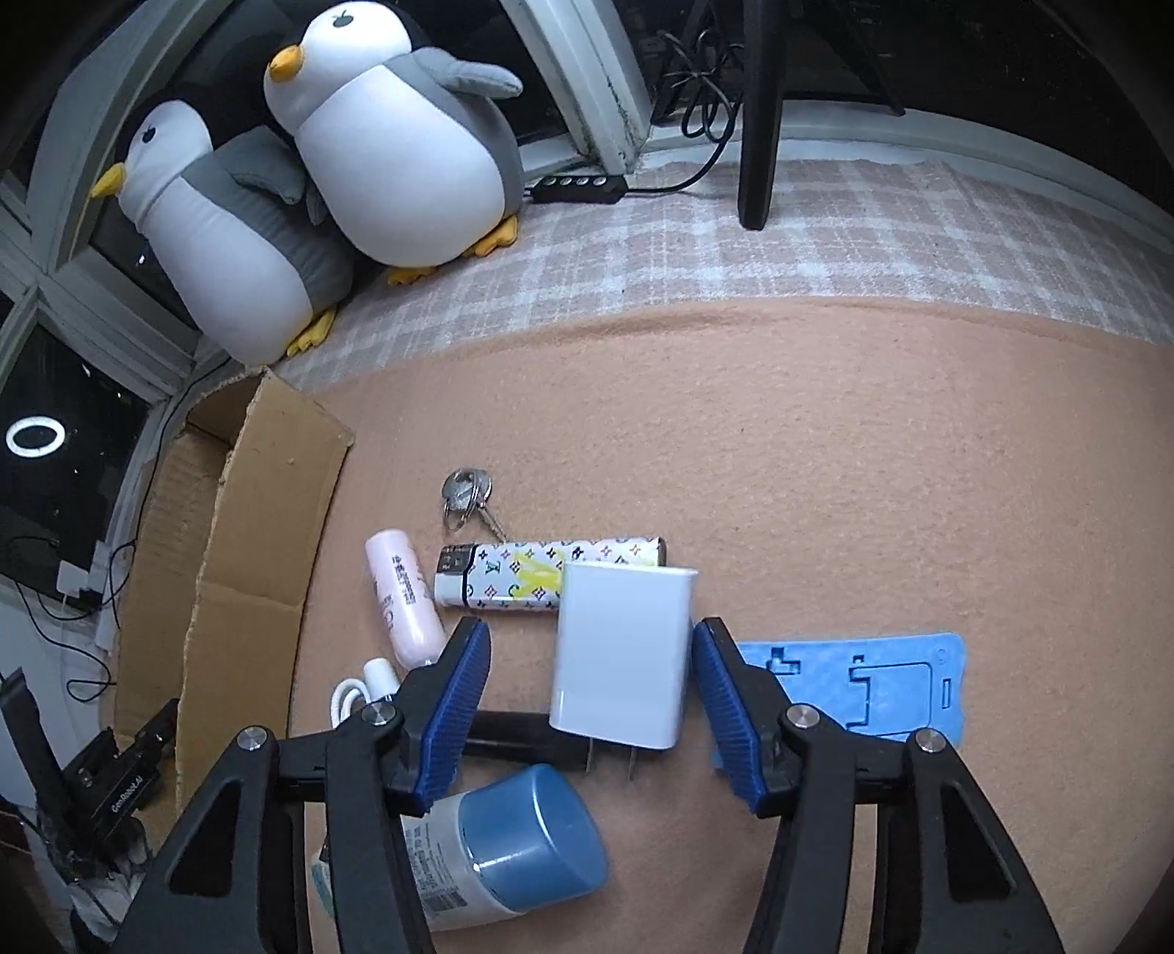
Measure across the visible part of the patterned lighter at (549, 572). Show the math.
True size ≈ 2.3 cm
Endpoints: (548, 542), (551, 610)
Size in pixels = √((551 − 548)² + (610 − 542)²) = 68 px
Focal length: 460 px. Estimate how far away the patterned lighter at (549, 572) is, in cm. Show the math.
Depth = focal length × true size / size in pixels = 460 × 2.3 / 68 = 15.6 cm
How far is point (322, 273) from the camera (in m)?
0.264
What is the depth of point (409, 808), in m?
0.061
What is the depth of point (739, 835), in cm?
10.3
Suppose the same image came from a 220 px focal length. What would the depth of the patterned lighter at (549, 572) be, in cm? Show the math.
Depth = focal length × true size / size in pixels = 220 × 2.3 / 68 = 7.4 cm
